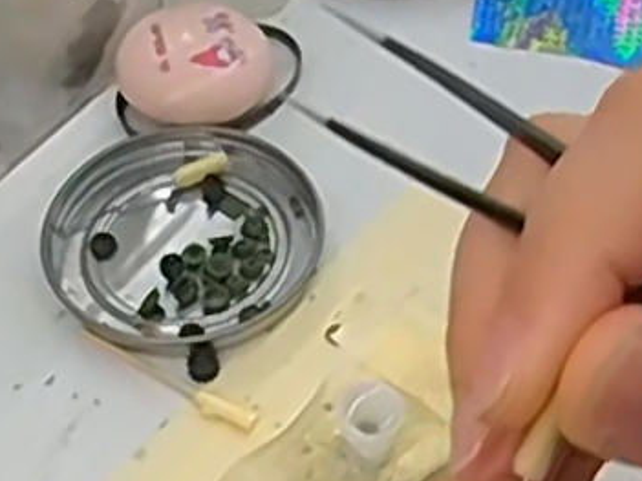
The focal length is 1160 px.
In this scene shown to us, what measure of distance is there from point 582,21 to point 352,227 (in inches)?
4.50

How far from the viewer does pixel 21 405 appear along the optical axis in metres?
0.315

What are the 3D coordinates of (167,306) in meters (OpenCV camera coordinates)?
(-0.043, 0.019, 0.330)

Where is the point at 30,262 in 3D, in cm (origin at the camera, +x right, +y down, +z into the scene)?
(-8.4, 0.6, 34.0)

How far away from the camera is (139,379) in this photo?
317mm

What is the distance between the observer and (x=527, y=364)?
0.448ft

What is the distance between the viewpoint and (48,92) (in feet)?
1.222

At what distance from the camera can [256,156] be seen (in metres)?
0.363

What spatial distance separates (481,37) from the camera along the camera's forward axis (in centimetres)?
40.5

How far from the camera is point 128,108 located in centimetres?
37.3

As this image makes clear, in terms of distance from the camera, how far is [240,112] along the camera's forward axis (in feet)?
1.208

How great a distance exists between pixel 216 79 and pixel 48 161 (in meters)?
0.058

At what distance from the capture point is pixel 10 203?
354 mm

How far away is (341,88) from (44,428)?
15.0cm

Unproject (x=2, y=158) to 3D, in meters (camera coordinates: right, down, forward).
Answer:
(-0.099, -0.026, 0.365)

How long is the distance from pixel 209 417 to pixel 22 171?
0.350ft
